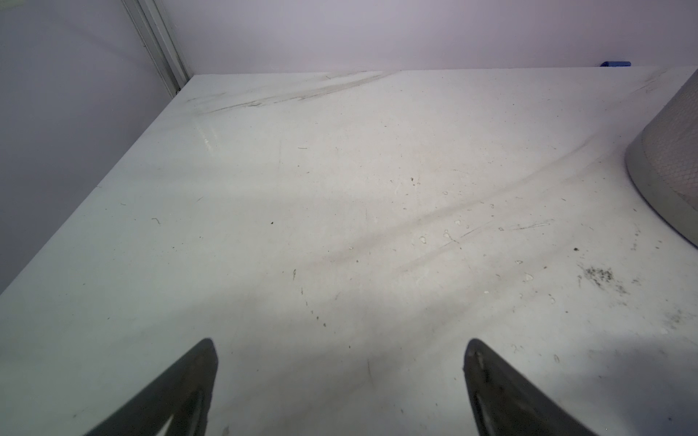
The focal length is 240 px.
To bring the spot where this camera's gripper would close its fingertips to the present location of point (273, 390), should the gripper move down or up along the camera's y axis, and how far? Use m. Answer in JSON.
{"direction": "down", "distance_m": 0.037}

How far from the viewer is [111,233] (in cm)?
19.9

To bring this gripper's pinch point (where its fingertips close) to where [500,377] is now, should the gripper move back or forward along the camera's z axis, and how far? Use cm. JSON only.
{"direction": "back", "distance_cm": 1.9}

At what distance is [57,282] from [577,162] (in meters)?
0.436

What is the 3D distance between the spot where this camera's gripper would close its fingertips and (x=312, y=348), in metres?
0.055

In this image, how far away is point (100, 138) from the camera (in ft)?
0.904

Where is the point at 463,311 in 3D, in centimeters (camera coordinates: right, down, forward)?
(7.5, 5.6, 15.1)

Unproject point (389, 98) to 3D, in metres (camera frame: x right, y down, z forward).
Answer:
(0.060, -0.140, 0.316)

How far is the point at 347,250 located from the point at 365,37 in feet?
1.079

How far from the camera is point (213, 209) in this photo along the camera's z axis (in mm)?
210

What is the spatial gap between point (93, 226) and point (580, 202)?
0.403 metres

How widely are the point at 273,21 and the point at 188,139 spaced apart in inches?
8.38

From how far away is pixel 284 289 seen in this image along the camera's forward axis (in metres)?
0.165

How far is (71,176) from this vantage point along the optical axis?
23.9 centimetres

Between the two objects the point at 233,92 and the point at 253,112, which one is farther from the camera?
the point at 233,92

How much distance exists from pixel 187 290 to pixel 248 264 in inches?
1.63

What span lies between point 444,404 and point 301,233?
0.132m

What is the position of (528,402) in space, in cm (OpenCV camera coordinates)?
(4.9, 4.7, 6.5)

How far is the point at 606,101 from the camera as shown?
29.4cm

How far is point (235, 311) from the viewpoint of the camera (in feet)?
0.515

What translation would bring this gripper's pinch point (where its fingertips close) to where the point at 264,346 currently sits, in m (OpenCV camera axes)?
(-0.045, 0.021, 0.050)

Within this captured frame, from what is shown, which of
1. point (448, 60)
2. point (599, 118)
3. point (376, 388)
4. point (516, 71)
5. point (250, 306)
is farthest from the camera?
point (448, 60)

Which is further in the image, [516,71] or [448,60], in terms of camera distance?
[448,60]

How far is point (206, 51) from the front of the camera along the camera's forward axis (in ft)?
1.268

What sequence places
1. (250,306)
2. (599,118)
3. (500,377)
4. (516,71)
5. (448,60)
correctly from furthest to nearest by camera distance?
(448,60) → (516,71) → (599,118) → (250,306) → (500,377)

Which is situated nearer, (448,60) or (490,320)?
(490,320)

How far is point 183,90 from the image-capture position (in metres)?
0.349
